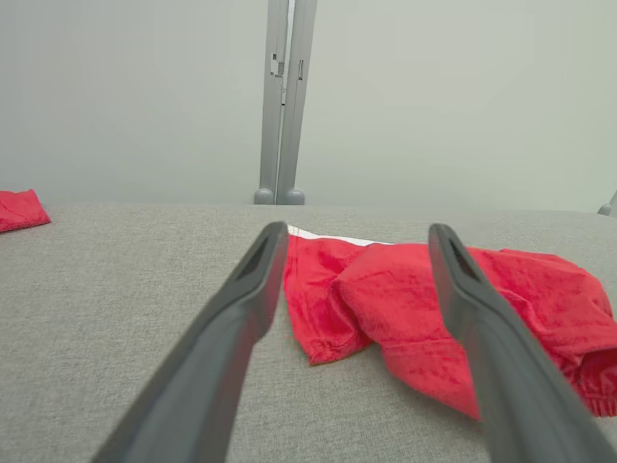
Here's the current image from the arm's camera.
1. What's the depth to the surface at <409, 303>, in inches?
9.2 in
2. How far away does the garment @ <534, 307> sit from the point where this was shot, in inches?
8.7 in
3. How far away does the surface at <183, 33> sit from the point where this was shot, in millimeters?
572 mm
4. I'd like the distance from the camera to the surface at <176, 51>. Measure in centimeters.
58.5 cm
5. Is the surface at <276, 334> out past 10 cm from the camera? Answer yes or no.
yes
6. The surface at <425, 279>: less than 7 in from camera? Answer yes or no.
no
